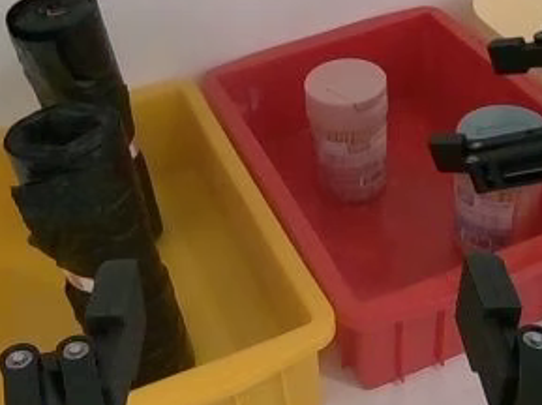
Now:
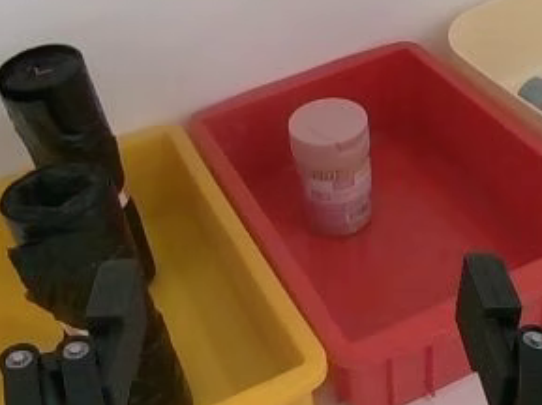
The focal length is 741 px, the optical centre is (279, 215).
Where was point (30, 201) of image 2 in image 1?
[36, 140]
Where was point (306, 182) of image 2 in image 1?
[320, 144]
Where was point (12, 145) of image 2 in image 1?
[20, 89]
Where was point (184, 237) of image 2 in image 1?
[194, 195]
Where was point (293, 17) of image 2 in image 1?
out of view
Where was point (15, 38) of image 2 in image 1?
out of view
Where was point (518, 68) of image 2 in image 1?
out of view
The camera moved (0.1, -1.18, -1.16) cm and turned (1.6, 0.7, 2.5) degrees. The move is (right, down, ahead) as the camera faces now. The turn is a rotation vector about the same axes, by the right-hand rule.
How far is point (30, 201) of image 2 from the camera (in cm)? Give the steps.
Same point in image 1: (36, 140)
Lens distortion: small
With the camera's turn undone = (36, 140) rotated by (-1.6, -0.7, -2.5) degrees = (24, 171)
Parallax in y = 171 - 201 = -30 px
Pixels from centre = 171 - 215 = -44 px
Depth = (focal length * move down - pixels from centre * move ahead) / parallax = (741 * (-1.18) - (-44) * (-1.16)) / (-30) = (-874.38 - 51.04) / (-30) = -925.42 / (-30) = 30.8 cm
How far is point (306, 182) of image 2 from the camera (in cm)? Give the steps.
Same point in image 1: (320, 144)
Lens distortion: small
With the camera's turn undone = (320, 144) rotated by (-1.6, -0.7, -2.5) degrees = (308, 163)
Parallax in y = 163 - 182 = -19 px
Pixels from centre = 163 - 215 = -52 px
Depth = (focal length * move down - pixels from centre * move ahead) / parallax = (741 * (-1.18) - (-52) * (-1.16)) / (-19) = (-874.38 - 60.32) / (-19) = -934.7 / (-19) = 49.2 cm
